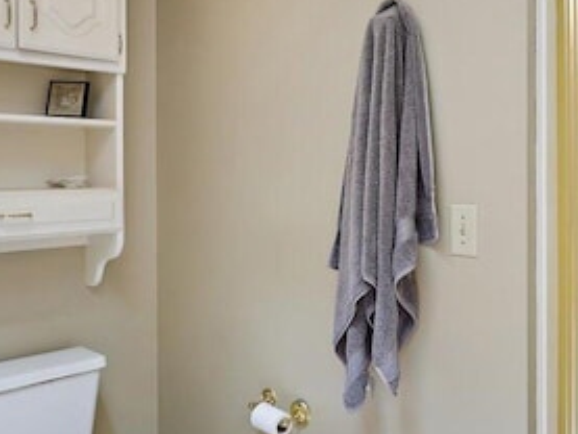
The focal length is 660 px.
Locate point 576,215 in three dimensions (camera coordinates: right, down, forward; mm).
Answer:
(657, -1, 1409)

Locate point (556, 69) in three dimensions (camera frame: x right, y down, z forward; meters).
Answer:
(0.61, -0.34, 1.42)

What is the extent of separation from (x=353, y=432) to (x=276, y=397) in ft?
1.08

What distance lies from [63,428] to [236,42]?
1327mm

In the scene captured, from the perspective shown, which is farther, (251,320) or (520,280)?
(251,320)

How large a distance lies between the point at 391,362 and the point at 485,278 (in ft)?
1.02

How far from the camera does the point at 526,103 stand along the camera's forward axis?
1388mm

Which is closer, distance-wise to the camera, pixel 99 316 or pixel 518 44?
pixel 518 44

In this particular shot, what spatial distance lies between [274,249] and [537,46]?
103 cm

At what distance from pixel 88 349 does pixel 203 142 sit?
0.82m

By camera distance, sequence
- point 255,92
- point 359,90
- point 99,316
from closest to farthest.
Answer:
point 359,90 → point 255,92 → point 99,316

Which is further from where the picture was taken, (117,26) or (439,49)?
(117,26)

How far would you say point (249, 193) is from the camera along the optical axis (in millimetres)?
2172

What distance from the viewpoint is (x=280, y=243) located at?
2064 millimetres

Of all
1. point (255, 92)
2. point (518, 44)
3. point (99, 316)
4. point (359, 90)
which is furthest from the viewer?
point (99, 316)

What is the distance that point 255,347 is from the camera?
2.18 meters

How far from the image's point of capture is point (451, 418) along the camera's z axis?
1580 millimetres

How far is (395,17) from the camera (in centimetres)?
158

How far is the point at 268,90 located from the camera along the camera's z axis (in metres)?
2.08

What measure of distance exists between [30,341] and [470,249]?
61.2 inches

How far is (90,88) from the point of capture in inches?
93.0

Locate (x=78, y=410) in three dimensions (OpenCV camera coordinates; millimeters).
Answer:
(-640, 607, 2275)

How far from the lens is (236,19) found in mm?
2180
